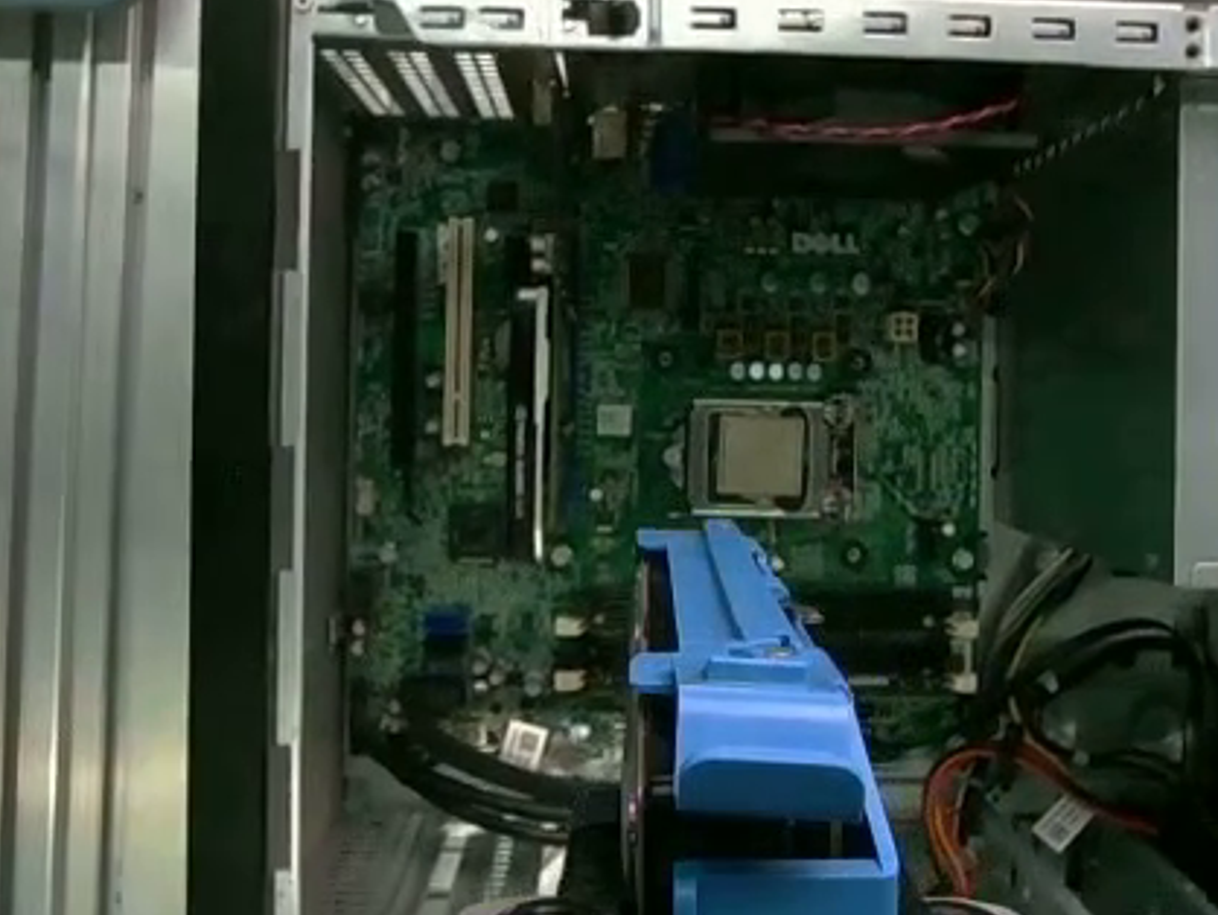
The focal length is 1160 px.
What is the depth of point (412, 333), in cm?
43.7
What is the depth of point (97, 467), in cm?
45.4
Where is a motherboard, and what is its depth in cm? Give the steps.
Location: (607, 351)
Edge pixels: (356, 423), (979, 432)
Span in the image = √((979 - 356)² + (432 - 423)²) = 623 px
Real span ≈ 24.2 cm
Distance from the camera = focal length · real span / span in the image = 1160 · 24.2 / 623 = 45.1 cm
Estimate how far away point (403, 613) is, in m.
0.441
